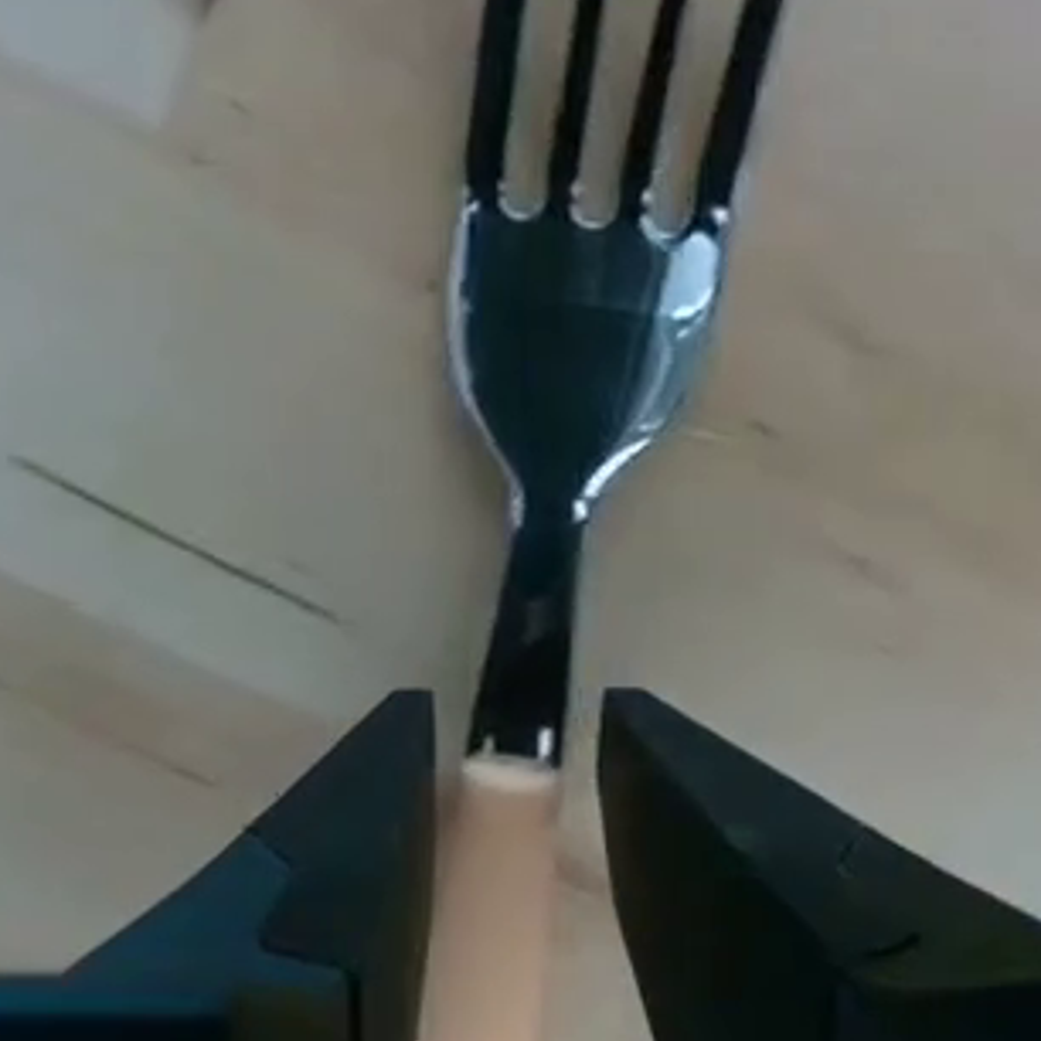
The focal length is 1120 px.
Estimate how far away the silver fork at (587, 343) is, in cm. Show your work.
Real size ≈ 2.3 cm
Opposite edges: (451, 313), (700, 368)
Size in the image = sqrt((700 - 451)^2 + (368 - 313)^2) = 255 px
Depth = focal length * real size / size in the image = 1120 * 2.3 / 255 = 10.1 cm
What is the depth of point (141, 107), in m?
0.098
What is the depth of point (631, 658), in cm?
11.2
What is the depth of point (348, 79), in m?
0.096
